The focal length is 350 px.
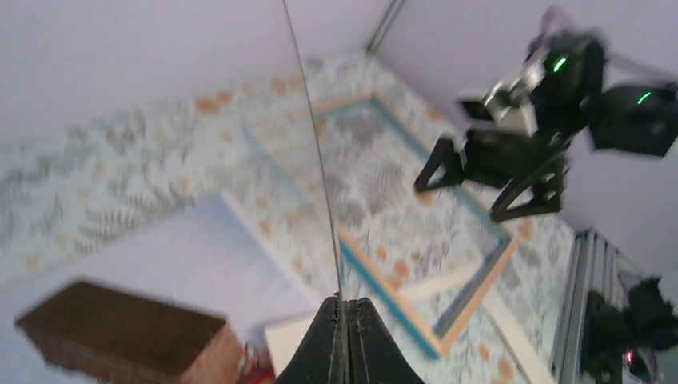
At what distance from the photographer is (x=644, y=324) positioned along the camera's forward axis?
53.1 cm

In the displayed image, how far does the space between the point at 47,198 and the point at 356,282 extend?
380mm

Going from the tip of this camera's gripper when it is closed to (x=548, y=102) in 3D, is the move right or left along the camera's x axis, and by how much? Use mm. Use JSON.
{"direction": "right", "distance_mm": 224}

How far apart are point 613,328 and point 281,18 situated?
771 mm

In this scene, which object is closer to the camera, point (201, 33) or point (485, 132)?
point (485, 132)

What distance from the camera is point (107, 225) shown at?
1.271 ft

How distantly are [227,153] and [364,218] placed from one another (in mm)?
234

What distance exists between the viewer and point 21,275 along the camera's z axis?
32.9 centimetres

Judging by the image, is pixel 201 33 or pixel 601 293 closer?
pixel 201 33

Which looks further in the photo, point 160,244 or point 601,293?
point 601,293

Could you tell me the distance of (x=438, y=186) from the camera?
406mm

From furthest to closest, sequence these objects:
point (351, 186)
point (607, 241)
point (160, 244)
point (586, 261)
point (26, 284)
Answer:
point (607, 241)
point (586, 261)
point (351, 186)
point (160, 244)
point (26, 284)

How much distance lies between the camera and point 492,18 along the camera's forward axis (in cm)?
75.6

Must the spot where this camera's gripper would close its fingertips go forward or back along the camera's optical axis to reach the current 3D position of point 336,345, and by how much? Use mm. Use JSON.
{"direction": "back", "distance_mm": 24}

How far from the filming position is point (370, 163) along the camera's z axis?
644mm

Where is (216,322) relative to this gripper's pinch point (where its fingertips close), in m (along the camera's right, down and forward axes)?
(-0.137, 0.108, 0.280)

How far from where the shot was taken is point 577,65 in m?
0.344

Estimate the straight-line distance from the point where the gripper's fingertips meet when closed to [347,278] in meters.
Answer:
0.392

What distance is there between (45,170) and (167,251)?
0.168 m

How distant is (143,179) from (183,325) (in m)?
0.194

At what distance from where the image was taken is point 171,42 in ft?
1.493

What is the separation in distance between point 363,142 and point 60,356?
528 millimetres

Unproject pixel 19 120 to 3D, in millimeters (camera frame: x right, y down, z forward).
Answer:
(-357, -78, 381)

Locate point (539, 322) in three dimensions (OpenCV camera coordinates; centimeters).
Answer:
(33.8, 22.2, 58.2)

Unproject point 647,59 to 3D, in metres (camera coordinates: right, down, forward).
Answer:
(0.579, -0.248, 0.647)

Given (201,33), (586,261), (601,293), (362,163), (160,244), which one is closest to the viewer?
(160,244)

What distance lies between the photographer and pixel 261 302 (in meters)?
0.409
